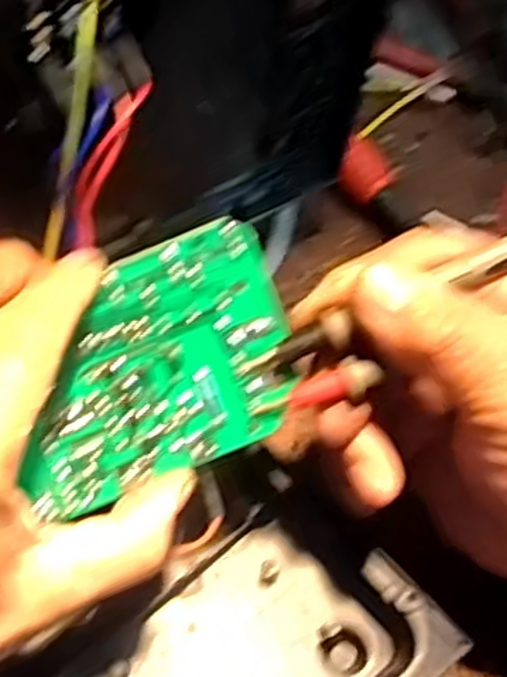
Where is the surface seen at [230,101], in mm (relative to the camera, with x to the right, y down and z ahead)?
(-13, -114, 429)

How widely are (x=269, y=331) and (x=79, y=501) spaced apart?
8.1cm

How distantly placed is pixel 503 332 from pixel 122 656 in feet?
0.547

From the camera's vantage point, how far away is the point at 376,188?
0.405m

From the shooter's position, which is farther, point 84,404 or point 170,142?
point 170,142

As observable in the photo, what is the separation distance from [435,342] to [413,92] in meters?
0.249

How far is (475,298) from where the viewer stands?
251 millimetres

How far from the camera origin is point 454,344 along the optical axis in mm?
238

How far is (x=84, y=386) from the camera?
0.839ft

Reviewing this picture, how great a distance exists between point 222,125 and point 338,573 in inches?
9.29

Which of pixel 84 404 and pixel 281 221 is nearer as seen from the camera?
pixel 84 404

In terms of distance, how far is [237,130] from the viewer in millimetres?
433

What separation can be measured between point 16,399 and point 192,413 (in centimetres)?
7.1

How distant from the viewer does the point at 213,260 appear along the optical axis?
0.262 metres

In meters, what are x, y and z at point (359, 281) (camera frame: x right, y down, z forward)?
(0.030, -0.015, 0.250)

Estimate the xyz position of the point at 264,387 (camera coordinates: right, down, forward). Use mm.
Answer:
(3, 16, 266)

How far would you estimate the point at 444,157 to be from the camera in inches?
17.41

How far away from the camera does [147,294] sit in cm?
25.9

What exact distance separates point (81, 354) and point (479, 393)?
0.119 metres

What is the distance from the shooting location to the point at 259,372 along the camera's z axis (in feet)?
0.863
